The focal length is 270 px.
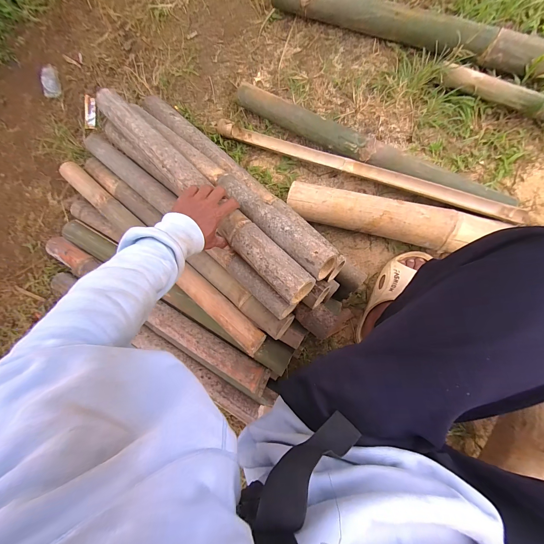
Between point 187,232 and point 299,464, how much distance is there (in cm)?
33.2

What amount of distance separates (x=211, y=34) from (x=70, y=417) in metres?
0.95

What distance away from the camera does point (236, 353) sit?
623mm

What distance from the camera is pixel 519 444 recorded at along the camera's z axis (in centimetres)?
48.7

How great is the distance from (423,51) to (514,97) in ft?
0.74

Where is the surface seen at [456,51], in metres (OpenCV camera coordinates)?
(0.388, -0.465, 0.560)

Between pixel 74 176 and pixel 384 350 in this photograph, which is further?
pixel 74 176

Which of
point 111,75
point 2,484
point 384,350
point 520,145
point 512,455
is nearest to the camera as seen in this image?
point 2,484

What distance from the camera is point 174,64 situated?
0.75 meters

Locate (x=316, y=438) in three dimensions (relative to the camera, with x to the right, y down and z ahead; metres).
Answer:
(0.046, 0.171, 0.274)

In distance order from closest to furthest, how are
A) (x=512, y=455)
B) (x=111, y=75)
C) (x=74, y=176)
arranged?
(x=512, y=455), (x=74, y=176), (x=111, y=75)

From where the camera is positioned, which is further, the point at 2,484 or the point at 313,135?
the point at 313,135

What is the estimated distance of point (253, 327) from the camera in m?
0.54

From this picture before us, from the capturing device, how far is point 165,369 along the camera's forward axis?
0.26m

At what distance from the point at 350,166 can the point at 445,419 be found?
0.55m

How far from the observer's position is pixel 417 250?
0.64m

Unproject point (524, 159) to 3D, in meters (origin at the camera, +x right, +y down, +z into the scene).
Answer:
(0.570, -0.253, 0.601)

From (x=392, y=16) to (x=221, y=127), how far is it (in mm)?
468

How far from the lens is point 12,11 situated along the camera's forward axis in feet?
2.62

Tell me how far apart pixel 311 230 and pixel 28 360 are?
0.46 m

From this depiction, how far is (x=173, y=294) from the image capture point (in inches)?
26.33

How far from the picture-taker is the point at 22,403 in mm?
184

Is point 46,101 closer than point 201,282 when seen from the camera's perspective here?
No
